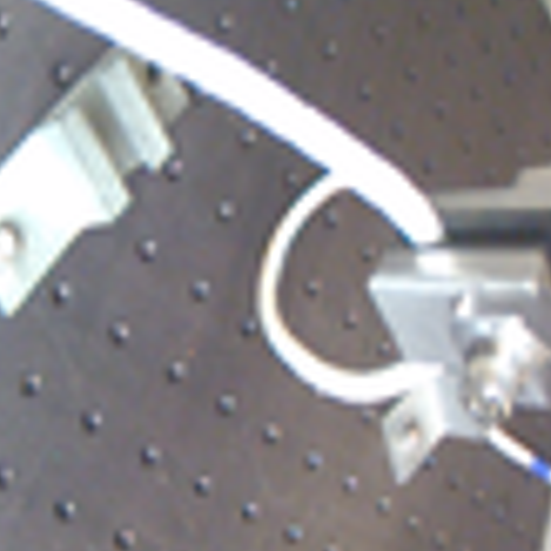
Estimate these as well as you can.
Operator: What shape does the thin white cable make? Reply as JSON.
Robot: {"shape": "curved loop, like a C"}
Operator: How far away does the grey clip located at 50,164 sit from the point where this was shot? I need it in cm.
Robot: 22.1 cm or so.
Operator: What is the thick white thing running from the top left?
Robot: It looks like a thick white cable or tube.
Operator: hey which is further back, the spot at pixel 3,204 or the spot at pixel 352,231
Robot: It would be the spot at pixel 352,231.
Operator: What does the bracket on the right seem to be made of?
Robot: Silvery metal
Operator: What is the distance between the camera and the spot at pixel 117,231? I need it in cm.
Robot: 24.2 cm.
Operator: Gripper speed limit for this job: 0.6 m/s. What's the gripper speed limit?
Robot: The gripper speed limit is 0.6 m/s.
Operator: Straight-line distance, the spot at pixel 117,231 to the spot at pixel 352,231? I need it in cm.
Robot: That's roughly 11.1 cm.
